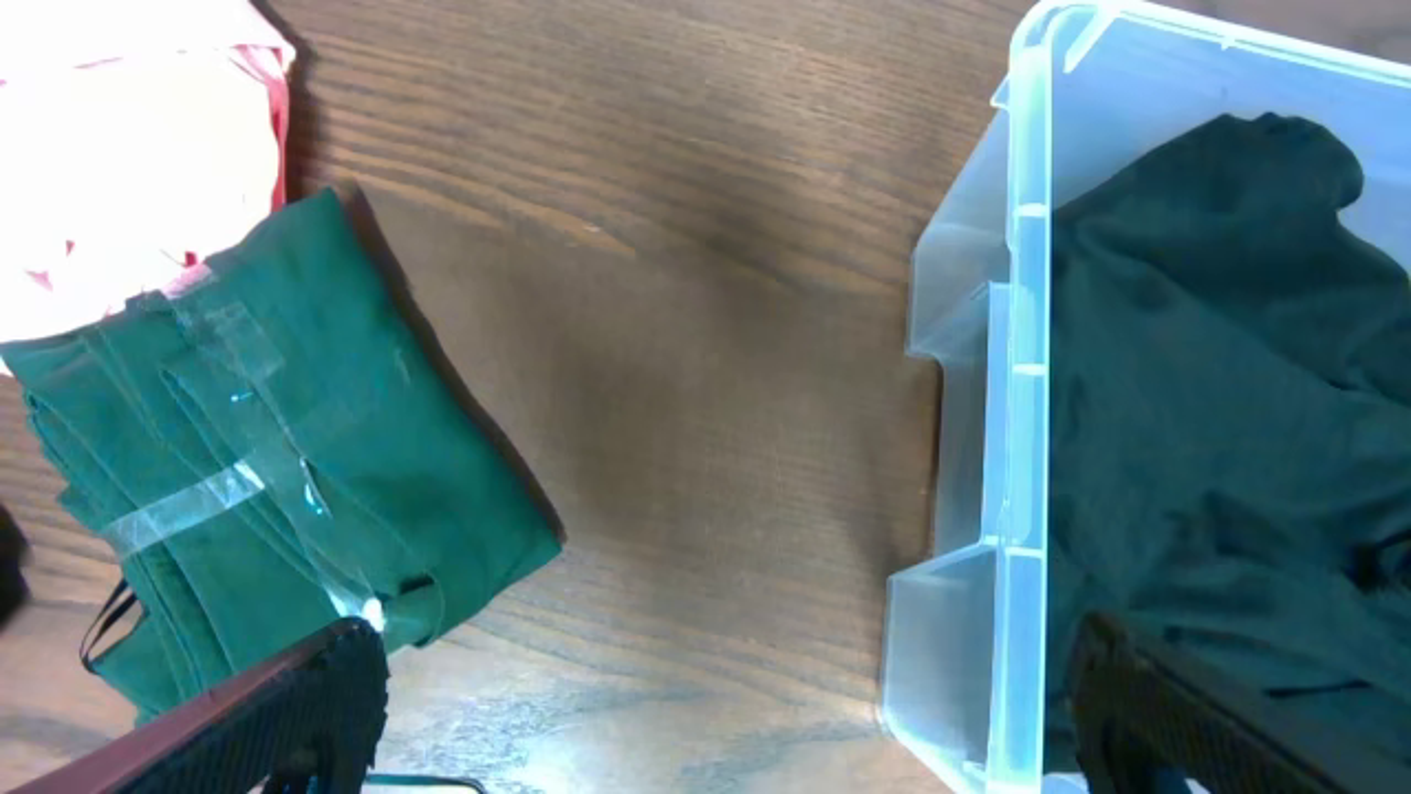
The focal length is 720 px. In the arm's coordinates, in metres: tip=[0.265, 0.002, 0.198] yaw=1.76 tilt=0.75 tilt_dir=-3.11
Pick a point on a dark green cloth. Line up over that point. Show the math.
Dark green cloth: pixel (1290, 448)
Spot straight below the gripper: (631, 619)
Offset right in the picture: about 0.201 m
Offset up in the picture: about 0.055 m
Picture right, in the arm's axes = (cos(yaw), sin(yaw)) = (cos(1.76), sin(1.76)) = (-0.188, 0.982)
Picture up, in the arm's axes = (-sin(yaw), cos(yaw)) = (-0.982, -0.188)
Move = offset right * picture right + offset up * picture up = 0.201 * (-0.188, 0.982) + 0.055 * (-0.982, -0.188) = (-0.092, 0.187) m
New position = tip + move = (0.265, 0.002) + (-0.092, 0.187) = (0.173, 0.189) m
Length of the move = sqrt((-0.092)^2 + 0.187^2) = 0.208 m
Lined up before moving (within 0.02 m)? 0.208 >= 0.02, so no
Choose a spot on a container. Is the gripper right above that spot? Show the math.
Container: pixel (1081, 131)
Spot straight below the gripper: (631, 619)
Offset right in the picture: about 0.154 m
Offset up in the picture: about 0.176 m
Picture right, in the arm's axes = (cos(yaw), sin(yaw)) = (cos(1.76), sin(1.76)) = (-0.188, 0.982)
Picture up, in the arm's axes = (-sin(yaw), cos(yaw)) = (-0.982, -0.188)
Move = offset right * picture right + offset up * picture up = 0.154 * (-0.188, 0.982) + 0.176 * (-0.982, -0.188) = (-0.202, 0.118) m
New position = tip + move = (0.265, 0.002) + (-0.202, 0.118) = (0.063, 0.120) m
Length of the move = sqrt((-0.202)^2 + 0.118^2) = 0.234 m
Lined up (within 0.02 m)? 0.234 >= 0.02, so no
